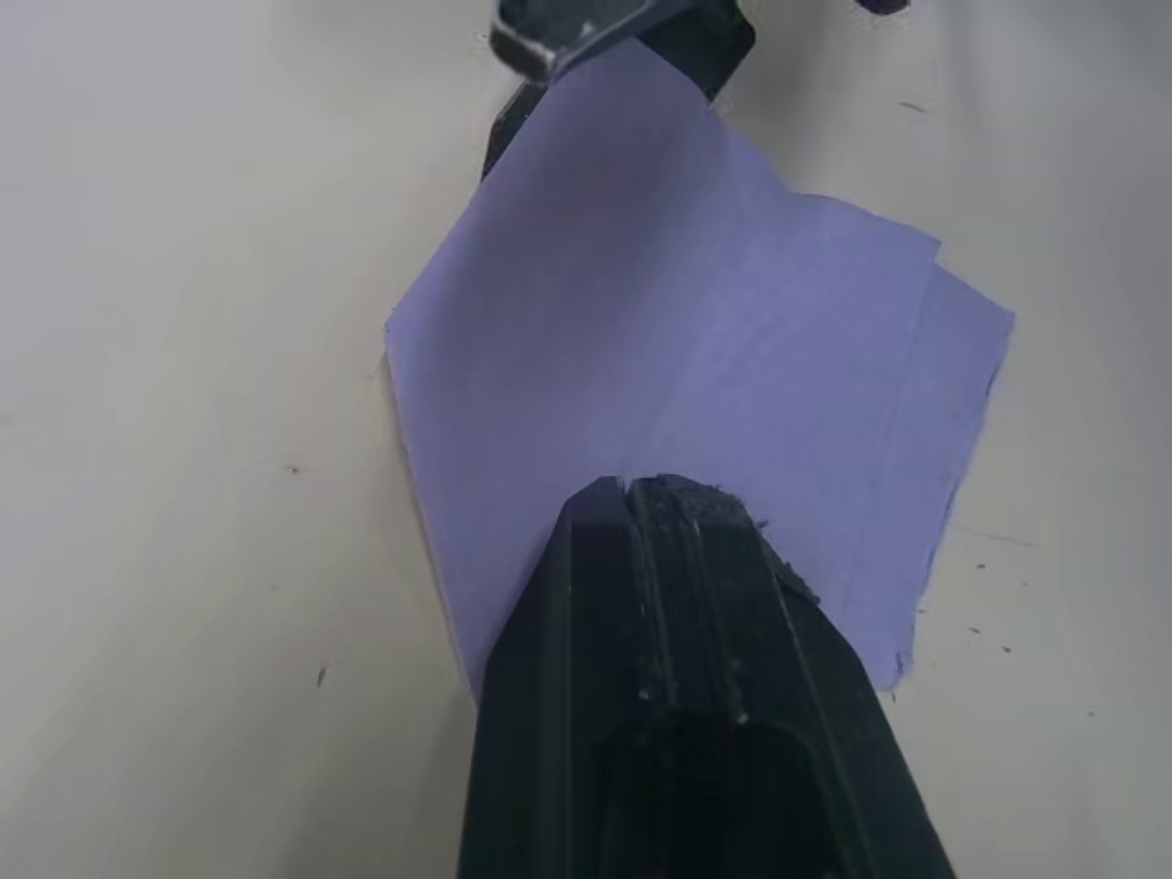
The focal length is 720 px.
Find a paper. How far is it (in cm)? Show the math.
Position in the image: (632, 310)
Opposite edges: (420, 276), (914, 605)
Apparent span = sqrt((914 - 420)^2 + (605 - 276)^2) = 594 px
Real span: about 8.3 cm
Depth = focal length * real span / apparent span = 720 * 8.3 / 594 = 10.1 cm
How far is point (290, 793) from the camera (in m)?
0.08
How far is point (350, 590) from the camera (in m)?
0.09
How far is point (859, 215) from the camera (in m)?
0.13
